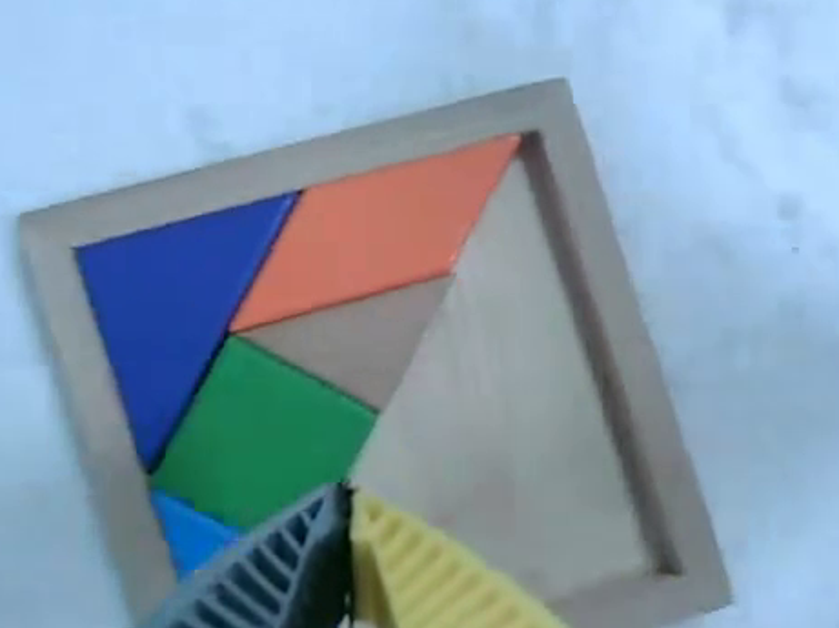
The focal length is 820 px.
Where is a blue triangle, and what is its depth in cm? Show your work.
Location: (166, 301)
Edges: (77, 254), (225, 332)
Span in the image = sqrt((225 - 77)^2 + (332 - 254)^2) = 167 px
Real span ≈ 3.4 cm
Distance = focal length * real span / span in the image = 820 * 3.4 / 167 = 16.7 cm
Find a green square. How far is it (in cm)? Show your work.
Location: (266, 445)
Edges: (225, 523), (304, 372)
Span in the image = sqrt((304 - 225)^2 + (523 - 372)^2) = 170 px
Real span ≈ 3.5 cm
Distance = focal length * real span / span in the image = 820 * 3.5 / 170 = 16.9 cm
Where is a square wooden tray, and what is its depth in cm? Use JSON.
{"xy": [619, 352], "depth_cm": 18.4}
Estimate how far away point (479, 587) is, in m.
0.101
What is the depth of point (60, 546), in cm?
17.7
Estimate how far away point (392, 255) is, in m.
0.175
